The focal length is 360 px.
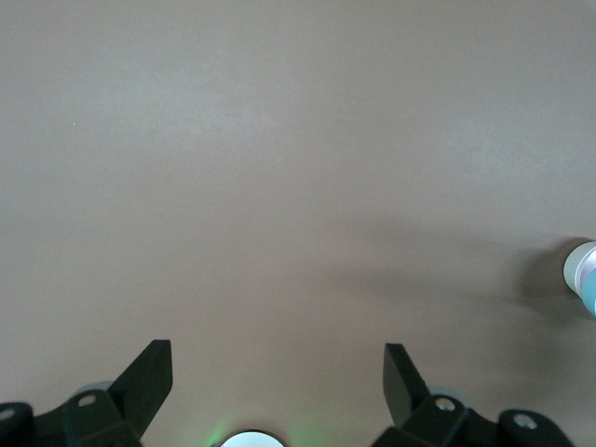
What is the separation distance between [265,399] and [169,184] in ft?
1.431

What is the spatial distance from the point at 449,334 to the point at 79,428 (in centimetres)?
67.3

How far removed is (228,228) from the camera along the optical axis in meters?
0.633

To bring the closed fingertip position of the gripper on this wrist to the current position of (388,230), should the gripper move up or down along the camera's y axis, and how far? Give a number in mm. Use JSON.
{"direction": "up", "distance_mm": 57}

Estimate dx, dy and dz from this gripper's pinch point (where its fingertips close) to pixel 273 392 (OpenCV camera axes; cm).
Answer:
(-4.2, 25.2, 51.9)

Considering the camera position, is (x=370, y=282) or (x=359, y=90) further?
(x=370, y=282)

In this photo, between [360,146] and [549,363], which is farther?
[549,363]

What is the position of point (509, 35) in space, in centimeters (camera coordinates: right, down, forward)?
(33.9, -31.1, 58.0)

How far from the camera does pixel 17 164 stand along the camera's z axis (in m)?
0.616

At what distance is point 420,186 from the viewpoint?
62.0cm

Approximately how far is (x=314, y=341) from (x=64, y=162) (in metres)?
0.540

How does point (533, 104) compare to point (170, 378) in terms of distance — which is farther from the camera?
point (533, 104)

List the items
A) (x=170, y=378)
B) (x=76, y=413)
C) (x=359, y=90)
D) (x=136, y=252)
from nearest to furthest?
1. (x=76, y=413)
2. (x=170, y=378)
3. (x=359, y=90)
4. (x=136, y=252)

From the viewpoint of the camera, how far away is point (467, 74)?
59.0 cm

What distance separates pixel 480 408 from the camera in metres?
0.687

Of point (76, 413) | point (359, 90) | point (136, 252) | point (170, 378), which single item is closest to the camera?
point (76, 413)

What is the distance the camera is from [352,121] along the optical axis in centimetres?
60.3

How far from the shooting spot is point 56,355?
0.672 meters

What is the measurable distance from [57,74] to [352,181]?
52.2cm

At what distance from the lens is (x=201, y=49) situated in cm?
58.5

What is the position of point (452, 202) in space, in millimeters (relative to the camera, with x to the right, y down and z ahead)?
(262, -43, 624)

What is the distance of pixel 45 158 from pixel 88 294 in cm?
24.9

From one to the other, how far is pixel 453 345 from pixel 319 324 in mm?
253

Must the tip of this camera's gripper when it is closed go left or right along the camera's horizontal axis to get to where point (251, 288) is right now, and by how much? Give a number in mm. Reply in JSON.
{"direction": "left", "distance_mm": 78}

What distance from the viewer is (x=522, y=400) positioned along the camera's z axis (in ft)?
2.243

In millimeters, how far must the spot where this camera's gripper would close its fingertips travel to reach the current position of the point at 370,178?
494

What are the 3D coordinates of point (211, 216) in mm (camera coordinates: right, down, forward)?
(-155, -19, 629)
